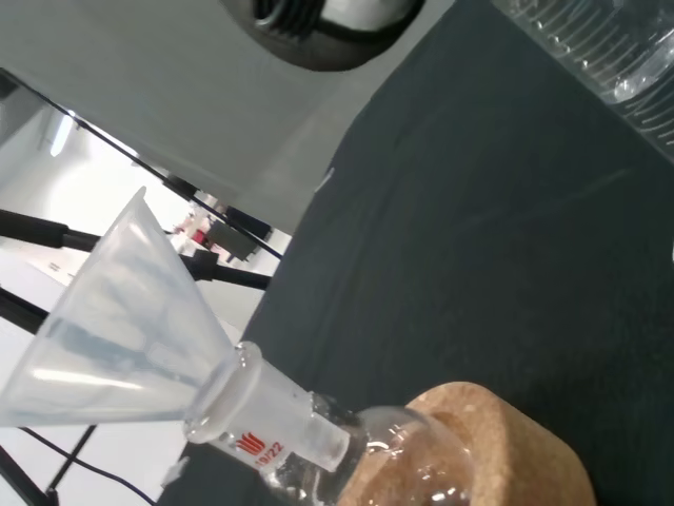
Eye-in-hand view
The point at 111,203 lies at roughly 17 feet from the camera.
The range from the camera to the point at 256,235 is 16 feet.
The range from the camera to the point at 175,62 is 6 feet.
